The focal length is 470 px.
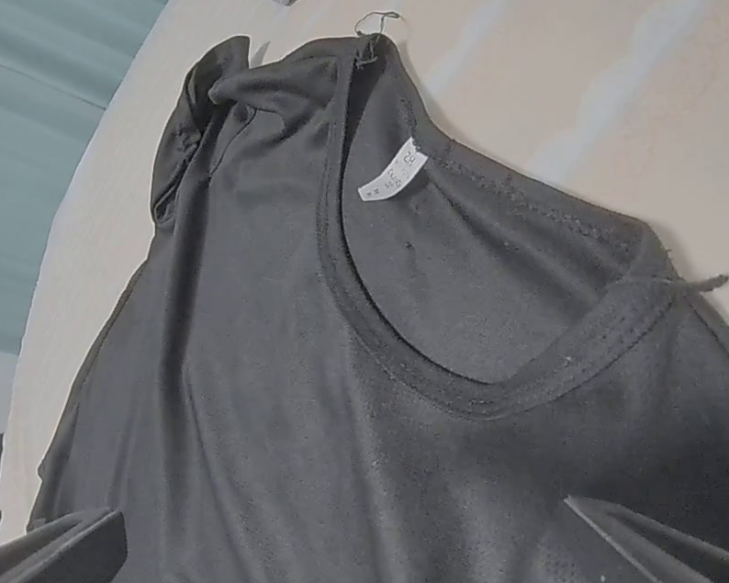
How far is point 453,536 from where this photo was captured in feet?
0.42

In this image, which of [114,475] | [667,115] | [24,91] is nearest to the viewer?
[667,115]

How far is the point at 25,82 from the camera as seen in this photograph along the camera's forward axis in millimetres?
1334

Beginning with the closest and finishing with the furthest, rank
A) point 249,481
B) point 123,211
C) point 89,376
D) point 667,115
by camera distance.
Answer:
point 667,115 < point 249,481 < point 89,376 < point 123,211

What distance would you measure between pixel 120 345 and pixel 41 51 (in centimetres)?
152.6

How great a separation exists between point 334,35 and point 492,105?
151mm

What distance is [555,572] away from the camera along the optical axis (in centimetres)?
10.3

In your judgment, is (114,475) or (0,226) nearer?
(114,475)

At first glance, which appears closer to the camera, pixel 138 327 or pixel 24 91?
pixel 138 327

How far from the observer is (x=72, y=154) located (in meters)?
1.60

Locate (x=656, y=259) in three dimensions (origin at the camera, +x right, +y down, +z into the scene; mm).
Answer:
(71, -7, 107)

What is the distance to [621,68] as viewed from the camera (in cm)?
13.0

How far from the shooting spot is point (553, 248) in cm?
12.6

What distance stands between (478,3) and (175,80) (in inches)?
20.04

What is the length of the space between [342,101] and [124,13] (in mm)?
1547

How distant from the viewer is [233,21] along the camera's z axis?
449mm

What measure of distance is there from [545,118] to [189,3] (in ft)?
2.76

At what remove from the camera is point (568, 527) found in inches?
3.51

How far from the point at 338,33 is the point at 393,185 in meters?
0.15

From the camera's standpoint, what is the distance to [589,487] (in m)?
0.10

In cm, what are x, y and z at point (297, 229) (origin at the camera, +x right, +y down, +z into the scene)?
(-3.2, -2.9, 22.6)

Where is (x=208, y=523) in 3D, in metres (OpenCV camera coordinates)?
(-0.076, 0.116, 0.217)

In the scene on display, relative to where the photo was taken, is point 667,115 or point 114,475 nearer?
point 667,115
